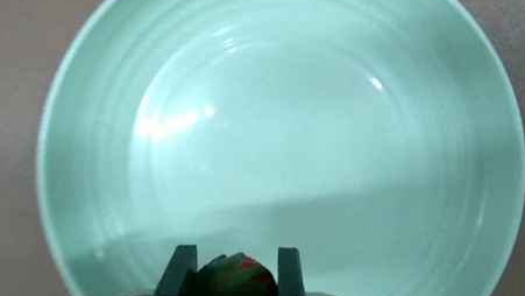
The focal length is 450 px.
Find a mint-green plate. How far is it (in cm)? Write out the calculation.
Location: (279, 87)
Edge pixels: (44, 111), (522, 143)
Apparent size = √((522 - 44)² + (143 - 111)²) = 479 px
Actual size ≈ 19.2 cm
Depth = focal length × actual size / apparent size = 450 × 19.2 / 479 = 18.0 cm
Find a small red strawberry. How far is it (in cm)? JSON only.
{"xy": [235, 289], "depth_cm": 13.9}
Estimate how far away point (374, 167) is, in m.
0.20
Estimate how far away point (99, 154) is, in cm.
19.8
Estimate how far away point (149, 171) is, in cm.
20.4
